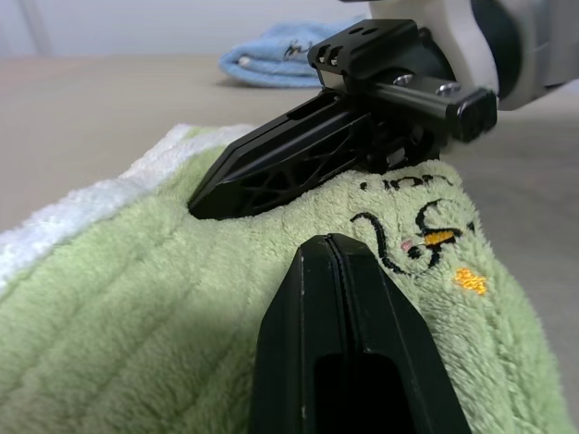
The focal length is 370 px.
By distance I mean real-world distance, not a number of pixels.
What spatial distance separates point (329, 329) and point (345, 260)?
17 millimetres

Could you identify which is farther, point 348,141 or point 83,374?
point 348,141

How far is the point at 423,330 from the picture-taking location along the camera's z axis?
6.4 centimetres

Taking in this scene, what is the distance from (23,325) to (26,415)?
0.016 meters

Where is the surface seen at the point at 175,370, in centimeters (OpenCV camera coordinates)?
(-2.2, 3.0, 7.1)

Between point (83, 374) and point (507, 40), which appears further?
point (507, 40)

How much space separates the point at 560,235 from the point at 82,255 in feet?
0.537

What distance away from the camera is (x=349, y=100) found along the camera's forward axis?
130 mm

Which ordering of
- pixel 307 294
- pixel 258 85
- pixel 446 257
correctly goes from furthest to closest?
pixel 258 85
pixel 446 257
pixel 307 294

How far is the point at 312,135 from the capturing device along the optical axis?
0.410 feet

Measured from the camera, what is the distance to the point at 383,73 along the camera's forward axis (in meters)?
0.121

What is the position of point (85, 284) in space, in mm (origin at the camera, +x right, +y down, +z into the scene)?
(-44, 15, 78)

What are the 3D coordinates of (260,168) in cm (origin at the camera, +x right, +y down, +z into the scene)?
(-1.0, -1.6, 12.0)

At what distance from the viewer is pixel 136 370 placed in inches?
2.73

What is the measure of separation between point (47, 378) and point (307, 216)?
8.0 cm

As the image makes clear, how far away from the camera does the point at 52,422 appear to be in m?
0.064

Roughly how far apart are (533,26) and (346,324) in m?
0.126

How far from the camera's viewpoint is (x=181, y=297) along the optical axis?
0.084 m

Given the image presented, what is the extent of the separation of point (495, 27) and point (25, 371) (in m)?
0.161

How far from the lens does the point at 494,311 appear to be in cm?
7.7

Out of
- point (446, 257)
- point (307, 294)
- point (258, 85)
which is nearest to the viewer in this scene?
point (307, 294)

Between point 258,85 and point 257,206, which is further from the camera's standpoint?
point 258,85

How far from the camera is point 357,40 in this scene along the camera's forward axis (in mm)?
126
